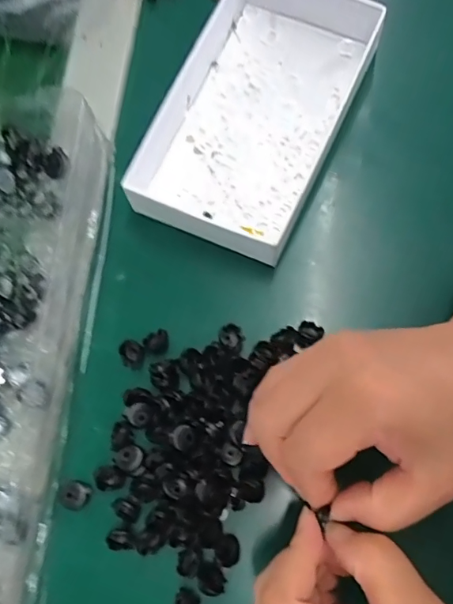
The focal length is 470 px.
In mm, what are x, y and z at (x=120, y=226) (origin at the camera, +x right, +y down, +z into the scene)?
(-65, -42, 316)

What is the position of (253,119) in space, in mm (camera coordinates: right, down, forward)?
(20, -111, 335)

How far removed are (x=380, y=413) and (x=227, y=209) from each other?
190mm

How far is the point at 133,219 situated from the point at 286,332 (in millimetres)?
123

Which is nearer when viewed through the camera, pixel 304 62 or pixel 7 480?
pixel 7 480

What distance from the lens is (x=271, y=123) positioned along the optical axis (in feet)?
1.081

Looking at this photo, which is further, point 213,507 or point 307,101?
point 307,101

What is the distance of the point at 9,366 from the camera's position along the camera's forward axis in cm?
27.5

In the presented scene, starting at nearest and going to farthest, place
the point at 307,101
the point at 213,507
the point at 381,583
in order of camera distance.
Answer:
the point at 381,583 < the point at 213,507 < the point at 307,101

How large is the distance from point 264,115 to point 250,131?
0.014m

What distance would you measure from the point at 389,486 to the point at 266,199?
0.649ft

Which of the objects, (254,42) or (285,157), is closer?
(285,157)

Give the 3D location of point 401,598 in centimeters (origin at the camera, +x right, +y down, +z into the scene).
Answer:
(6.5, 11.0, 15.0)

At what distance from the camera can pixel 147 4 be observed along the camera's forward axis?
0.383 m

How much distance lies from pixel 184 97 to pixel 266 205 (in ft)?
0.302

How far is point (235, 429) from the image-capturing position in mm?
253

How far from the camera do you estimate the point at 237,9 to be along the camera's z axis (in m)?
0.368

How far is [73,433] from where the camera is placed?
270 mm

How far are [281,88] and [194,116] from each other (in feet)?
0.204

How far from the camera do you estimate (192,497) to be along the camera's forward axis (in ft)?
0.789

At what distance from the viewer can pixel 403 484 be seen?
6.54 inches

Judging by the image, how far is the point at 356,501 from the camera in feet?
0.571

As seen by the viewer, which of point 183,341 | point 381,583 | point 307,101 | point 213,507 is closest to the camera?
point 381,583
